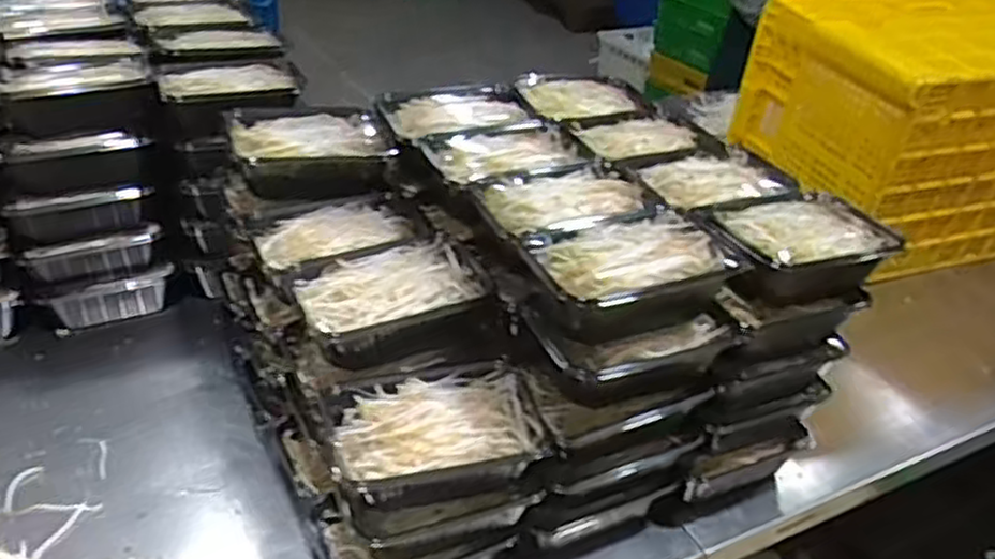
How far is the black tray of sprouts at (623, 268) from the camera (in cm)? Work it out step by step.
Edge pixels: (561, 324), (737, 255)
Real span ≈ 17.1 cm
Apparent span = √((737 − 561)² + (324 − 255)²) = 189 px
Focal length ≈ 820 px
Distance from the camera = focal length × real span / apparent span = 820 × 17.1 / 189 = 74.2 cm
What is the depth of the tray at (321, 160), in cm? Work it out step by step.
Edge pixels: (231, 154), (398, 151)
Real span ≈ 19.2 cm
Apparent span = √((398 − 231)² + (154 − 151)²) = 167 px
Distance from the camera = focal length × real span / apparent span = 820 × 19.2 / 167 = 94.3 cm
